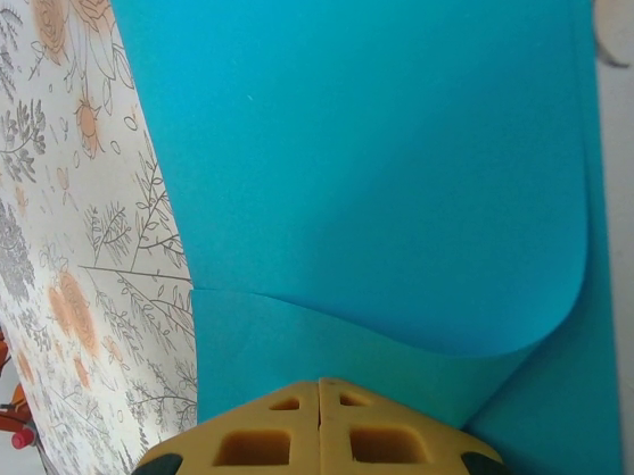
Operator: Along the viewing direction, how far away is the surface at (164, 361)?
Robot: Approximately 0.158 m.
Operator: Check whether the distance from the camera to the surface at (268, 151) is below 0.16 m. Yes or no?
Robot: Yes.
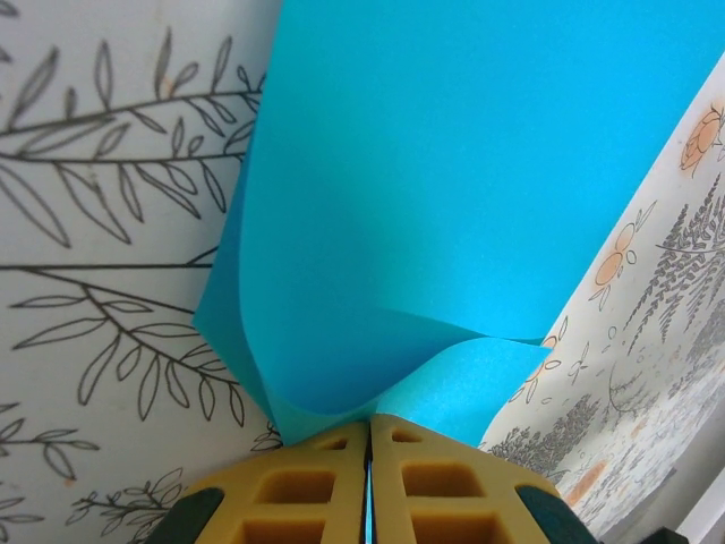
Operator: Along the viewing direction, how far away is the surface at (619, 42)?
Robot: Approximately 0.081 m.
Operator: Check whether the distance from the camera to the surface at (276, 495) is below 0.03 m. Yes or no?
Robot: No.
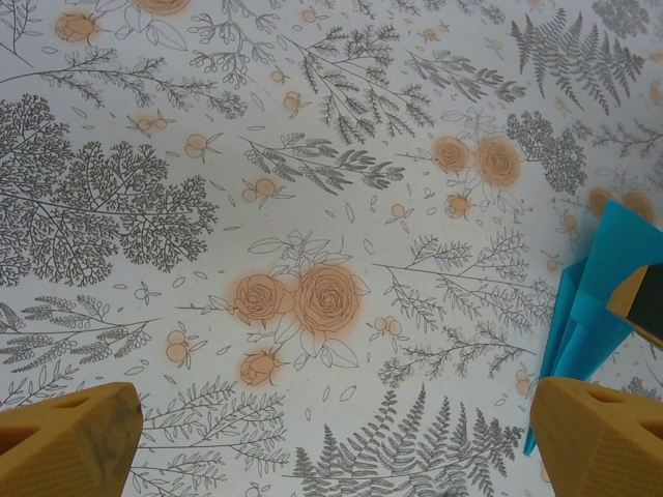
Operator: Along the viewing direction, how far away is the surface at (262, 77)?
Robot: Approximately 0.263 m.
Operator: Check whether the distance from the camera to the surface at (515, 197) is below 0.6 m. Yes or no?
Robot: Yes.
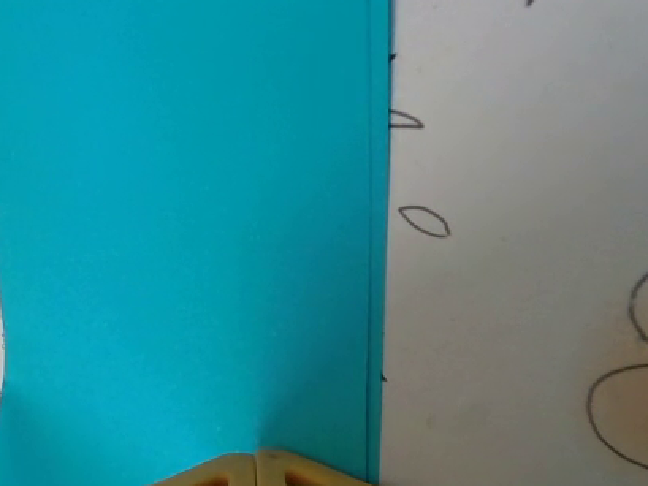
Operator: Along the viewing direction, how far away is the surface at (387, 383)?
Robot: Approximately 0.074 m.
Operator: Check whether the distance from the camera to the surface at (439, 282) is below 0.028 m. Yes or no?
Robot: No.
